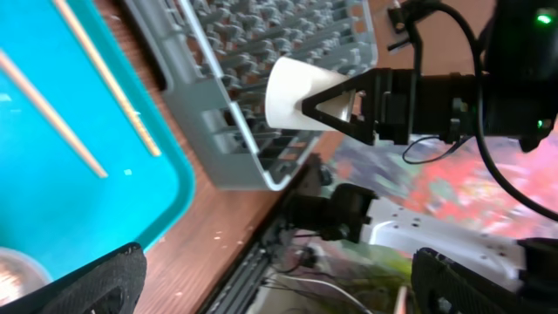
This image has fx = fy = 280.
> lateral delta fingertips to the teal tray near (74, 214)
7.9 in left
> What is the remaining forward travel for the fingers to reach the teal tray near (74, 214)?
5.9 in
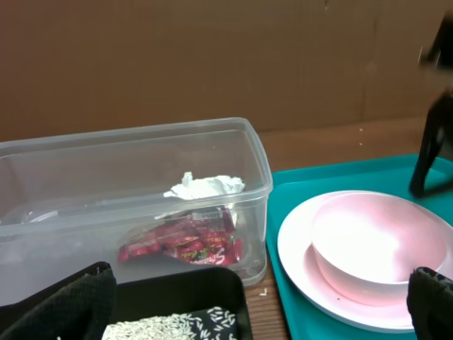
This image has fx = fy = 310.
> lateral delta fingertips to the pink plate near (387, 319)
4.0 in right
> What is the remaining forward travel for the fingers to reach the pink plate near (387, 319)?
3.9 in
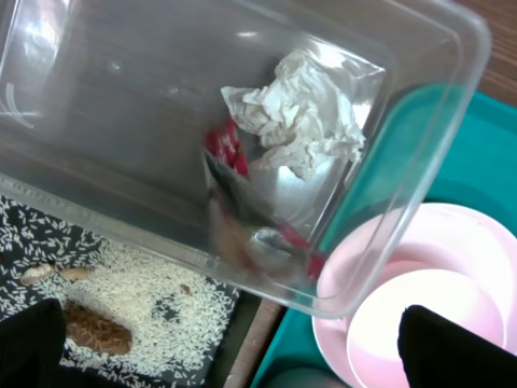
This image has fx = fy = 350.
> lateral delta fingertips to the teal tray near (508, 170)
9.1 in right
> What is the remaining forward travel for the fingers to reach the teal tray near (508, 170)?
7.8 in
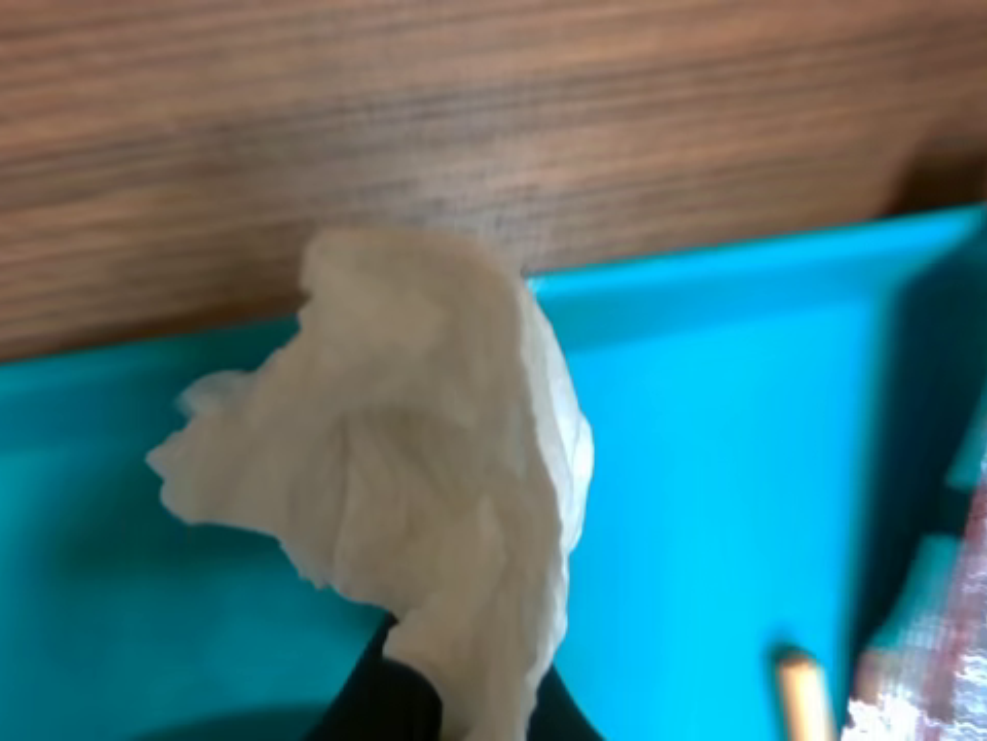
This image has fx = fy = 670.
> lateral delta fingertips to the teal tray near (23, 610)
2.8 in left
> What is the remaining forward travel for the fingers to reach the teal tray near (23, 610)?
0.5 in
